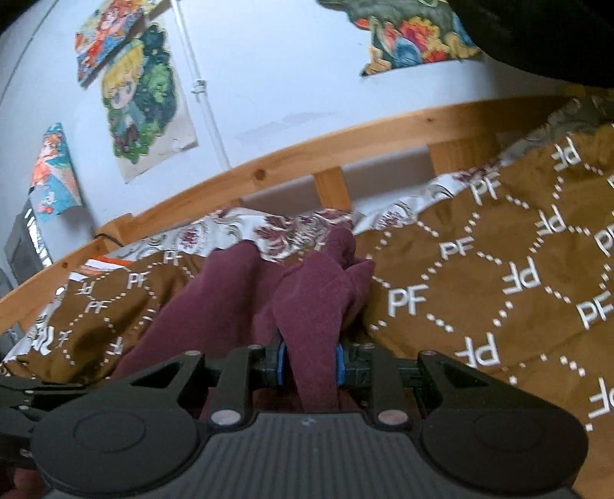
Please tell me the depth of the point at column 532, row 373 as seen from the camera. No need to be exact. 0.13 meters, roughly.
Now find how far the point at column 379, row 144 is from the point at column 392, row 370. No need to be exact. Straight line: 0.38 meters.
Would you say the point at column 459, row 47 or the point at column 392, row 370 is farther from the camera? The point at column 459, row 47 is further.
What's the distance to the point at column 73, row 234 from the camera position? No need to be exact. I'd say 0.72 meters.
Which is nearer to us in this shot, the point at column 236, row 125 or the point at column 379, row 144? The point at column 379, row 144 is the nearer one.
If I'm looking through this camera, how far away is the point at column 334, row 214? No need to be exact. It's about 0.42 meters away.
